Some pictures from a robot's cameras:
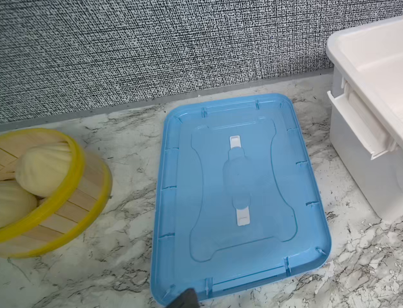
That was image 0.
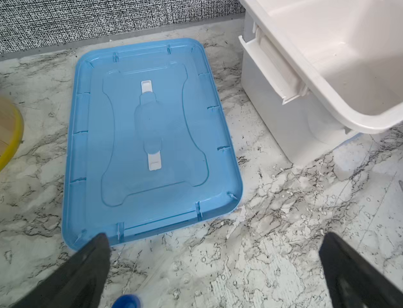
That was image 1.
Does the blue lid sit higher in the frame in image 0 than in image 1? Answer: No.
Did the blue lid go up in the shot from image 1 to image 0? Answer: No.
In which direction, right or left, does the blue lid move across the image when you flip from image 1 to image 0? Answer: Right.
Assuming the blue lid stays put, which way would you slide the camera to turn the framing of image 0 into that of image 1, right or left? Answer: Right.
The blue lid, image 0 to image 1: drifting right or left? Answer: Left.
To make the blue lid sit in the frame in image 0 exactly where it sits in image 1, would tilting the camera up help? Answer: No.
